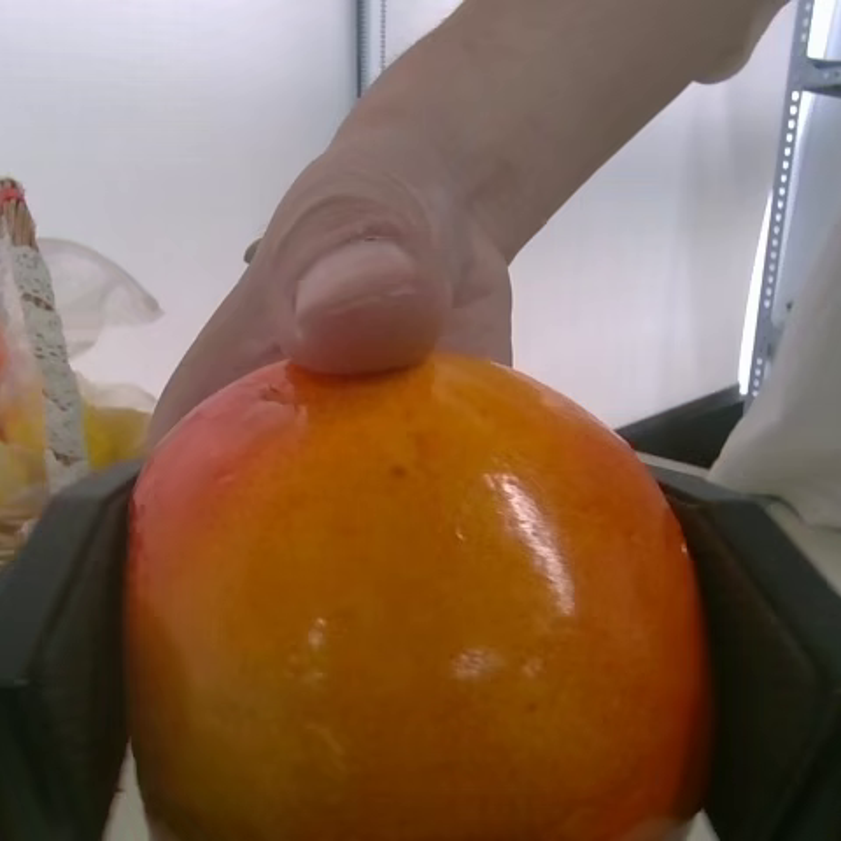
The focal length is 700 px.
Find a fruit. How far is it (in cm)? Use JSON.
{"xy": [414, 603], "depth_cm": 6.3}
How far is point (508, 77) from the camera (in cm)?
19.8
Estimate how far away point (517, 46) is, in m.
0.200
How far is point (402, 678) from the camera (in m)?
0.061
